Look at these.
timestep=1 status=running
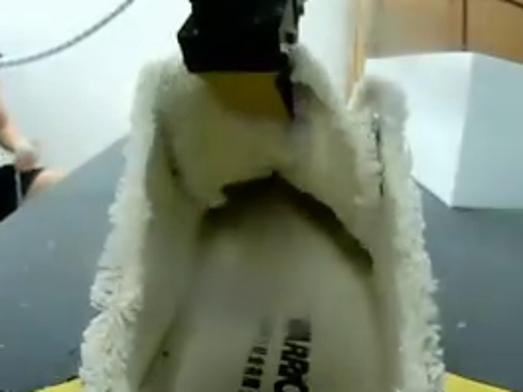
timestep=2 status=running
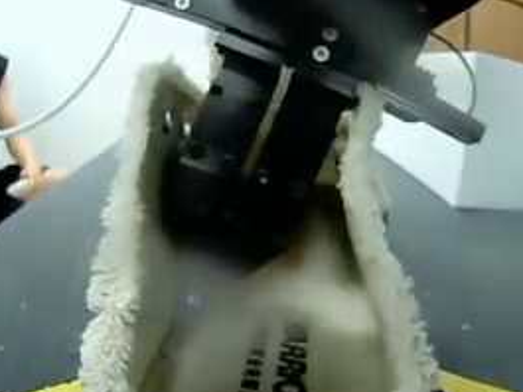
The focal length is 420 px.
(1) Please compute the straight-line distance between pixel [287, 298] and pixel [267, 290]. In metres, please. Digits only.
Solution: 0.007
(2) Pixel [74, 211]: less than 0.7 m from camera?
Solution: yes
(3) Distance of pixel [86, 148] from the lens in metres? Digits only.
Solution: 1.551
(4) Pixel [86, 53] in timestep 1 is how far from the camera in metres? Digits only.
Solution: 1.444
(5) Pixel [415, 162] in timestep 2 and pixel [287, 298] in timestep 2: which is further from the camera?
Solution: pixel [415, 162] in timestep 2
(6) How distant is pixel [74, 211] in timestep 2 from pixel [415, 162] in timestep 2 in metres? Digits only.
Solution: 0.357
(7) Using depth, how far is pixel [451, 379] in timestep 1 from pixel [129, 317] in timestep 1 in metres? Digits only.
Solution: 0.078
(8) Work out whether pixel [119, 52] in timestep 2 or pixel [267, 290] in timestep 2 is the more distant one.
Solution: pixel [119, 52] in timestep 2
